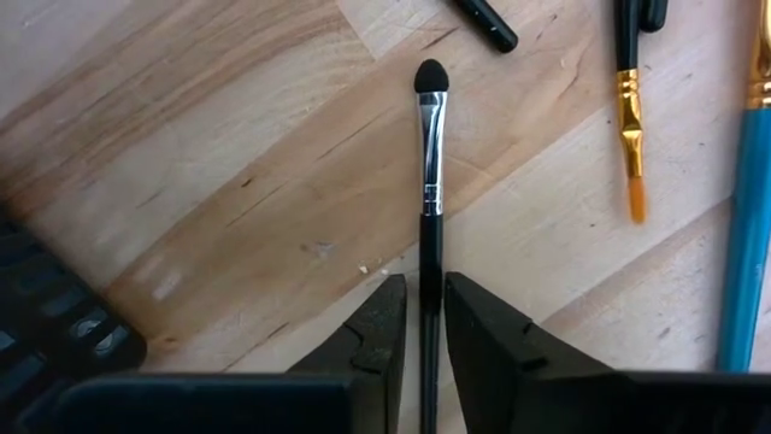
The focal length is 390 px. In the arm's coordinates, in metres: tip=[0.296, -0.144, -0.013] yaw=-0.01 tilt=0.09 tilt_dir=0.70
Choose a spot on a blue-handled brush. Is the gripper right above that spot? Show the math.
Blue-handled brush: pixel (747, 229)
Going straight down, the gripper lands at: (425, 288)
Offset right in the picture ≈ 0.088 m
Offset up in the picture ≈ 0.017 m
Picture right, in the arm's axes = (cos(yaw), sin(yaw)) = (cos(-0.01), sin(-0.01)) = (1.000, -0.010)
Picture up, in the arm's axes = (-sin(yaw), cos(yaw)) = (0.010, 1.000)
Move = offset right · picture right + offset up · picture up = 0.088 · (1.000, -0.010) + 0.017 · (0.010, 1.000) = (0.088, 0.016) m
Target = tip + move = (0.296, -0.144) + (0.088, 0.016) = (0.384, -0.128) m
Length of the move = √(0.088² + 0.016²) = 0.089 m
Lined up (within 0.02 m)? 0.089 ≥ 0.02, so no
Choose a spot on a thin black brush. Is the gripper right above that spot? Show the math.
Thin black brush: pixel (428, 217)
Going straight down, the gripper lands at: (425, 288)
Offset right in the picture ≈ 0.001 m
Offset up in the picture ≈ 0.021 m
Picture right, in the arm's axes = (cos(yaw), sin(yaw)) = (cos(-0.01), sin(-0.01)) = (1.000, -0.010)
Picture up, in the arm's axes = (-sin(yaw), cos(yaw)) = (0.010, 1.000)
Move = offset right · picture right + offset up · picture up = 0.001 · (1.000, -0.010) + 0.021 · (0.010, 1.000) = (0.001, 0.021) m
Target = tip + move = (0.296, -0.144) + (0.001, 0.021) = (0.297, -0.123) m
Length of the move = √(0.001² + 0.021²) = 0.021 m
Lined up (within 0.02 m)? 0.021 ≥ 0.02, so no
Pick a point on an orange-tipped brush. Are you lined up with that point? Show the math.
Orange-tipped brush: pixel (629, 109)
Going straight down, the gripper lands at: (425, 288)
Offset right in the picture ≈ 0.051 m
Offset up in the picture ≈ 0.049 m
Picture right, in the arm's axes = (cos(yaw), sin(yaw)) = (cos(-0.01), sin(-0.01)) = (1.000, -0.010)
Picture up, in the arm's axes = (-sin(yaw), cos(yaw)) = (0.010, 1.000)
Move = offset right · picture right + offset up · picture up = 0.051 · (1.000, -0.010) + 0.049 · (0.010, 1.000) = (0.051, 0.048) m
Target = tip + move = (0.296, -0.144) + (0.051, 0.048) = (0.347, -0.096) m
Length of the move = √(0.051² + 0.048²) = 0.070 m
Lined up (within 0.02 m)? 0.070 ≥ 0.02, so no
